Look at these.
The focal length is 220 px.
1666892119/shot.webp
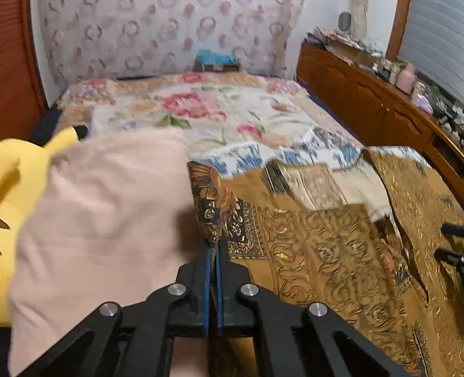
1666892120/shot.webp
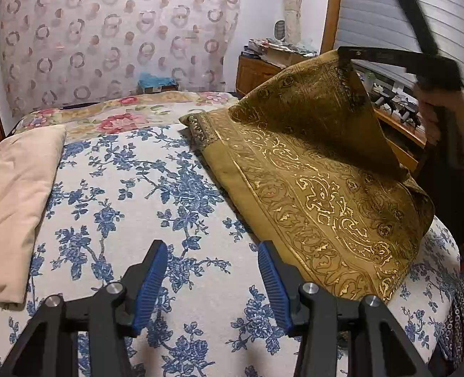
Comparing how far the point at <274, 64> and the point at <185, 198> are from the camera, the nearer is the point at <185, 198>.
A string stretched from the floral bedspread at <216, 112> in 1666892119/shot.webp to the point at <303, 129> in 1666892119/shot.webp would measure 37.2 centimeters.
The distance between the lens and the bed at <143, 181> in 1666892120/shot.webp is 24.4 centimeters.
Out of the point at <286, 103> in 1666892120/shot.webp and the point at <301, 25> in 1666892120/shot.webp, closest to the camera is the point at <286, 103> in 1666892120/shot.webp.
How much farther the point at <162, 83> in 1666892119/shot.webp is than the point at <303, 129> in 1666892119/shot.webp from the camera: 16.1 centimeters.
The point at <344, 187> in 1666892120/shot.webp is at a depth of 24.2 centimeters.
